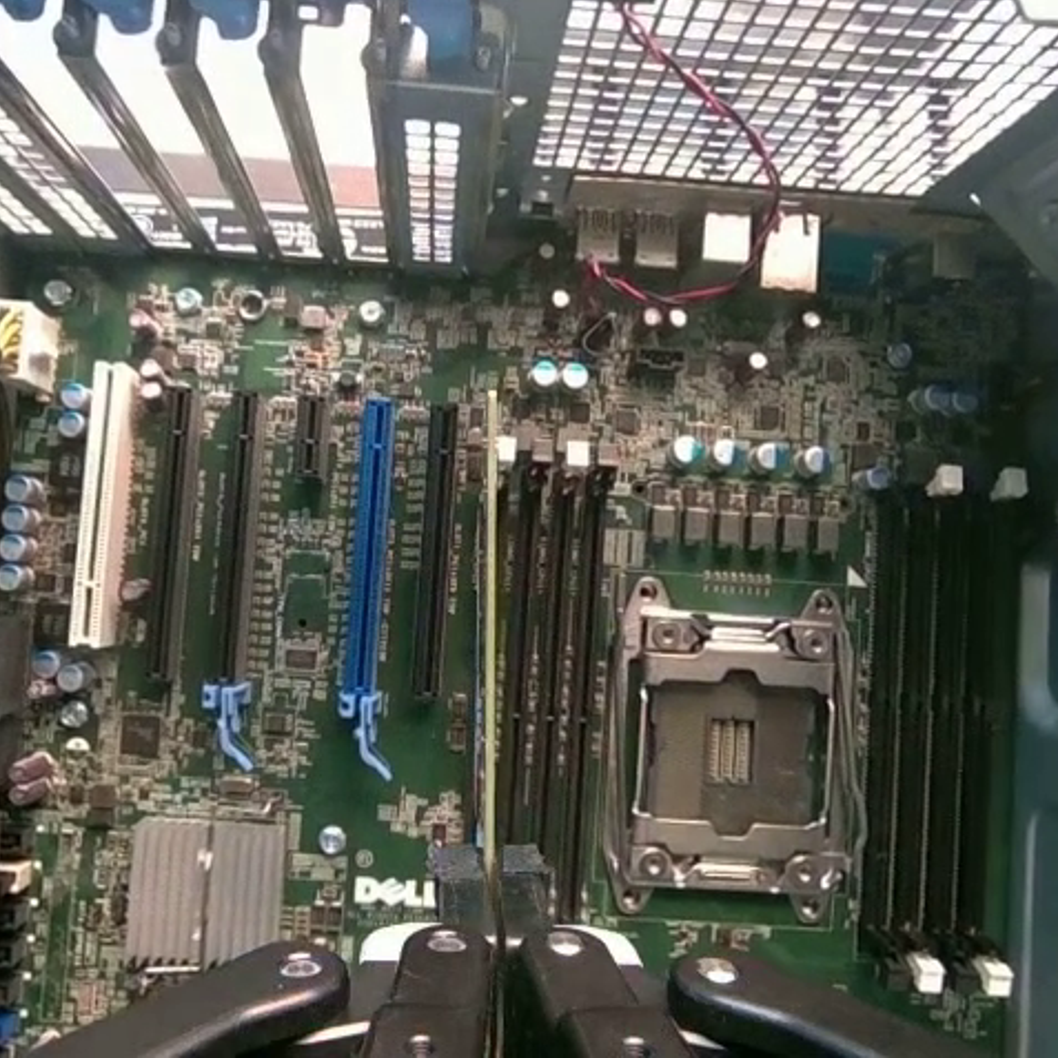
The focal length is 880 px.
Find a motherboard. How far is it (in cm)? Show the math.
Location: (367, 548)
Endpoints: (35, 636), (1009, 647)
Size in the image = sqrt((1009 - 35)^2 + (647 - 636)^2) = 974 px
True size ≈ 30.7 cm
Depth = focal length * true size / size in the image = 880 * 30.7 / 974 = 27.7 cm
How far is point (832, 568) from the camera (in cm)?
27.8
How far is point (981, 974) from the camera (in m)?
0.257
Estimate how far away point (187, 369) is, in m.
0.277
